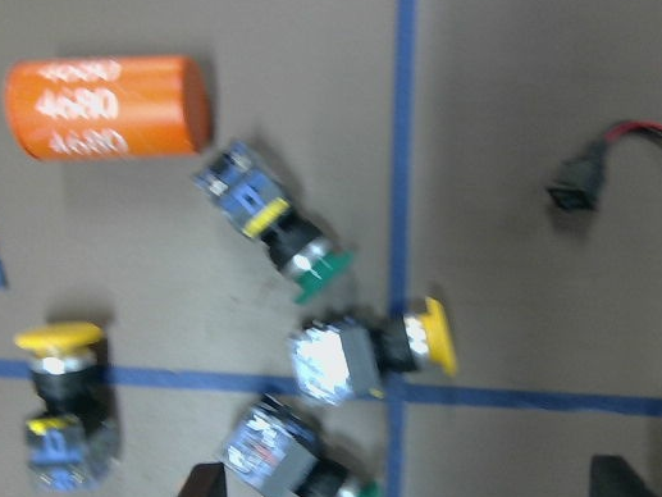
I want to know how far the spot at pixel (434, 227) is from the camera.
Somewhere near 306 mm.
Guess how far the spot at pixel (10, 254) is from the lens.
The camera is 318 mm from the spot at pixel (10, 254).
The spot at pixel (476, 483) is how far from the spot at pixel (249, 108)?
Estimated: 230 mm.
Give me the range from the camera to the spot at pixel (347, 315).
The camera is 310 mm from the spot at pixel (347, 315).
